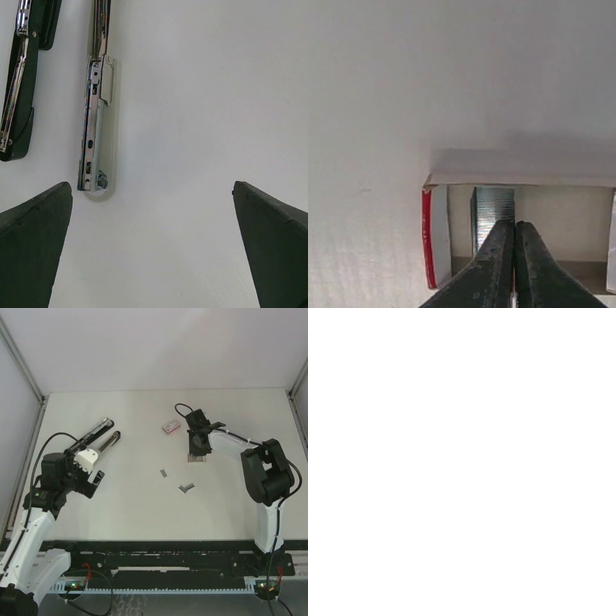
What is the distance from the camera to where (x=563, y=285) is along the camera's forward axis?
3.61 inches

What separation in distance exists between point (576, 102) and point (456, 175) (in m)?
0.044

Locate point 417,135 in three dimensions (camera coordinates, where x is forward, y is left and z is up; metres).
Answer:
(0.160, 0.013, 0.006)

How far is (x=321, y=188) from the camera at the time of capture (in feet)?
0.561

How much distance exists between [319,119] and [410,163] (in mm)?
32

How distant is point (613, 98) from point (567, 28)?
0.025 meters

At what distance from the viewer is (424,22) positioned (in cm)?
14.8

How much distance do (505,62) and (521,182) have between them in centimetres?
3.7

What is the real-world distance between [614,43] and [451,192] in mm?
68

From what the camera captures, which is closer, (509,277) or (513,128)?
(509,277)

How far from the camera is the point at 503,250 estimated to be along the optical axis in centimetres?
11.3

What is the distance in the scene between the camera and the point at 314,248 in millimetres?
179

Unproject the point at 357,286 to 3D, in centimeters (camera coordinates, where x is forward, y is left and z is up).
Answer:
(18.1, 3.7, -4.7)

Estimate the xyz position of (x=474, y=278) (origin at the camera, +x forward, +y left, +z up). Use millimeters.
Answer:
(96, -3, -24)

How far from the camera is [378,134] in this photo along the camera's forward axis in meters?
0.162

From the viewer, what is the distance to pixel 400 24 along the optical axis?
0.490 ft

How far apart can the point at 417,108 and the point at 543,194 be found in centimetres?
4.7

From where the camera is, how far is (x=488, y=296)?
0.087 meters

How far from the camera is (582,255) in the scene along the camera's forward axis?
162 millimetres

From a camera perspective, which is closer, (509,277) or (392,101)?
(509,277)
